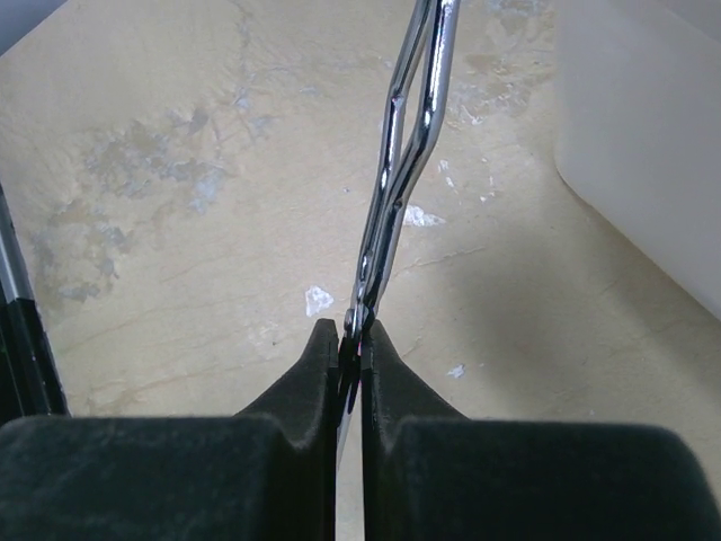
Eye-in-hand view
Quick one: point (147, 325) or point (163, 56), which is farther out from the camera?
point (163, 56)
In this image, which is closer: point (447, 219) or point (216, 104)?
point (447, 219)
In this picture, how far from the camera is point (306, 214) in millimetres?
287
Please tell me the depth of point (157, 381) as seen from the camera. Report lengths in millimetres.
292
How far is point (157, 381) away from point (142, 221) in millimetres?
107
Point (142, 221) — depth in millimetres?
323
